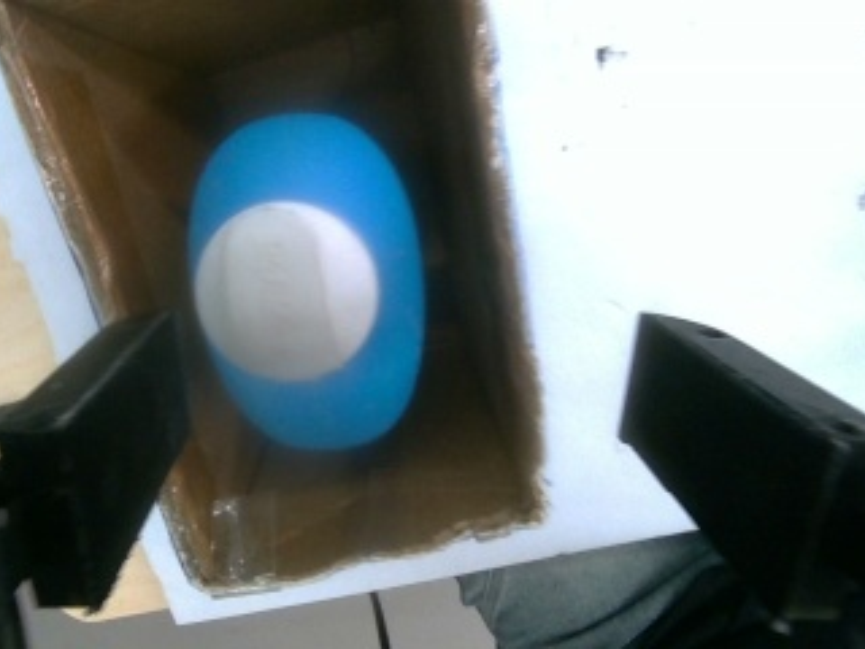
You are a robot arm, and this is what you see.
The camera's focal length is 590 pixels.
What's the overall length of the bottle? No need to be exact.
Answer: Probably 8 cm.
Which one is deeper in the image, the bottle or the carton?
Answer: Probably the carton.
